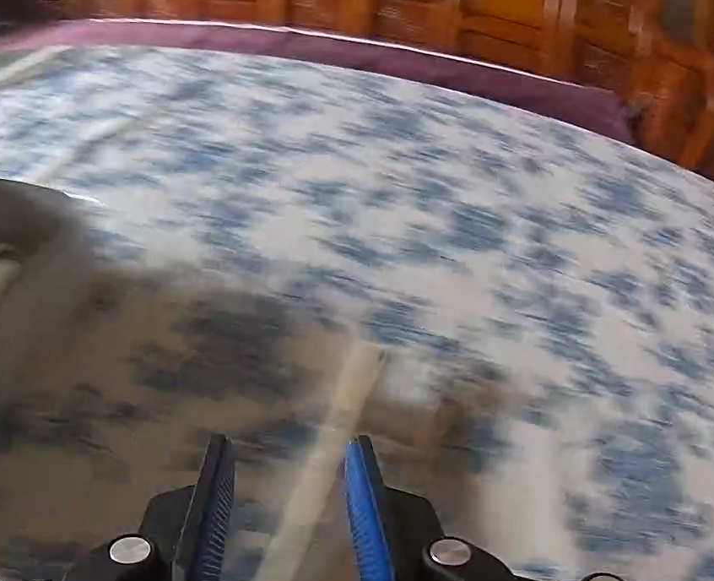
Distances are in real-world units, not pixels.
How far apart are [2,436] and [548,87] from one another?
3.624 feet

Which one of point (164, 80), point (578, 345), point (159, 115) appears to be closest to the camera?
point (578, 345)

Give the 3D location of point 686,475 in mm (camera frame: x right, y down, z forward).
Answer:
(183, 95, 229)

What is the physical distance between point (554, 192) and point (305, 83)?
12.03 inches

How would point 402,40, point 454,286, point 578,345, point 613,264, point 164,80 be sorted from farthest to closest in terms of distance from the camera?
point 402,40
point 164,80
point 613,264
point 454,286
point 578,345

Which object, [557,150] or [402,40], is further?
[402,40]

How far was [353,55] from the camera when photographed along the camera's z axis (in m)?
1.016

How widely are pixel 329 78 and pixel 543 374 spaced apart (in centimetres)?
44.7

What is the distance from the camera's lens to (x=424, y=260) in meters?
0.335

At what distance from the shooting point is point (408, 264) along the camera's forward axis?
0.329 meters

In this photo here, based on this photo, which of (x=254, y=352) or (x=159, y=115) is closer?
(x=254, y=352)

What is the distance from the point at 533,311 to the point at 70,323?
0.903 feet

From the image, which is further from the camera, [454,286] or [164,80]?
[164,80]

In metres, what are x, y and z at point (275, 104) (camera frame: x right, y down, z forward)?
(-0.080, -0.193, 0.508)

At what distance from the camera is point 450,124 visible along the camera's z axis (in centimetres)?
50.5

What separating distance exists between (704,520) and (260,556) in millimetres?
225

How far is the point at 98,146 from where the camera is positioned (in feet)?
1.387

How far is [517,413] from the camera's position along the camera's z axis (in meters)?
0.251

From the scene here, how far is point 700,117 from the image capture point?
0.605m

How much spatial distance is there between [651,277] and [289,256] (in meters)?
0.273

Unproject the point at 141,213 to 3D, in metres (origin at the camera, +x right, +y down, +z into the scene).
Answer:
(-0.152, -0.057, 0.346)

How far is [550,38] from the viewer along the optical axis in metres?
1.033

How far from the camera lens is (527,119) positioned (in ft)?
1.805
